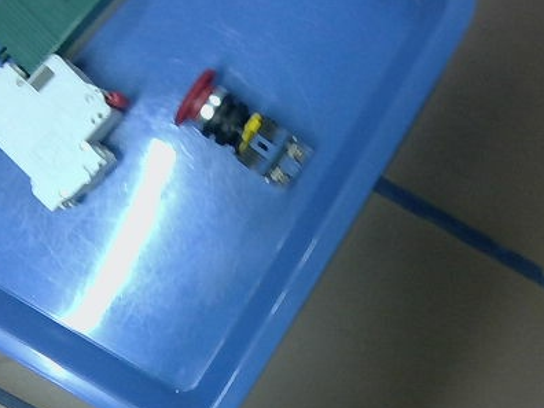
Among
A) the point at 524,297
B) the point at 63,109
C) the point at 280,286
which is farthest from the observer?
the point at 524,297

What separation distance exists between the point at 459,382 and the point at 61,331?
10.08 inches

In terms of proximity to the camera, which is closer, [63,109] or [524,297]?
[63,109]

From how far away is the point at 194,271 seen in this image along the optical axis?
39.7cm

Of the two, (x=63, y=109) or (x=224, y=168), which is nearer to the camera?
(x=63, y=109)

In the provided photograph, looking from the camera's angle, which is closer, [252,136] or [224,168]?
[252,136]

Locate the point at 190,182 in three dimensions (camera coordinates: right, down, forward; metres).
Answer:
(-0.051, -0.014, 0.394)

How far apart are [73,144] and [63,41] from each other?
0.191ft

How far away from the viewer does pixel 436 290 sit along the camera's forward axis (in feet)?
1.329

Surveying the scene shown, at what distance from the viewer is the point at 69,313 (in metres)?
0.396

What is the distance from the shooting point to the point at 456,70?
15.57 inches

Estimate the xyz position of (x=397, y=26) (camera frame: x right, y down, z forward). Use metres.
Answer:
(0.074, -0.105, 0.391)

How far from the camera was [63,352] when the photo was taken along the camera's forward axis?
14.98 inches

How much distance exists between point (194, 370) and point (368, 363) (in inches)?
4.40

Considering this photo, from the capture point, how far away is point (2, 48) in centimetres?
35.8

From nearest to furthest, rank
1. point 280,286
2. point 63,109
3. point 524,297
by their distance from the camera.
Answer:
point 63,109
point 280,286
point 524,297

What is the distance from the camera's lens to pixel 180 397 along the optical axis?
0.396m

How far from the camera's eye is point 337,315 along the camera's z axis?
404 mm

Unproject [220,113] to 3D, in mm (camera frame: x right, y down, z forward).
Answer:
(-29, -50, 357)

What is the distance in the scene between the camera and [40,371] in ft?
1.215

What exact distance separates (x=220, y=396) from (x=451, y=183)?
19.2cm

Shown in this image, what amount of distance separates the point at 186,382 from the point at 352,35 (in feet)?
0.783

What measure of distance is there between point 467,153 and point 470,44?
0.064 m
